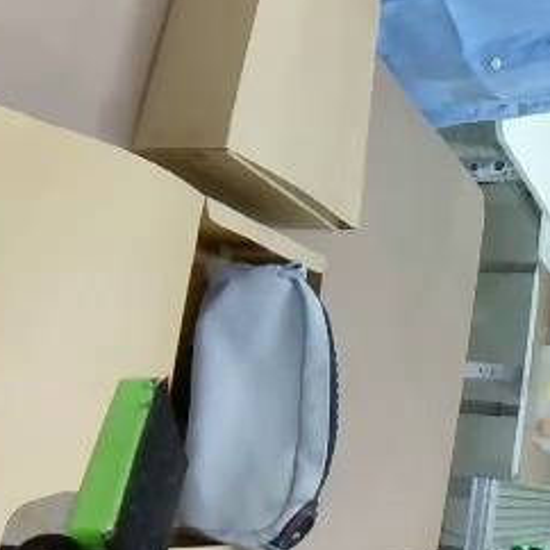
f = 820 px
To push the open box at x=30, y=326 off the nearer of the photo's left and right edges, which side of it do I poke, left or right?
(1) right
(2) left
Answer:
(1) right
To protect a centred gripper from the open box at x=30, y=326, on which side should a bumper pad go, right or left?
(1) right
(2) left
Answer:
(2) left
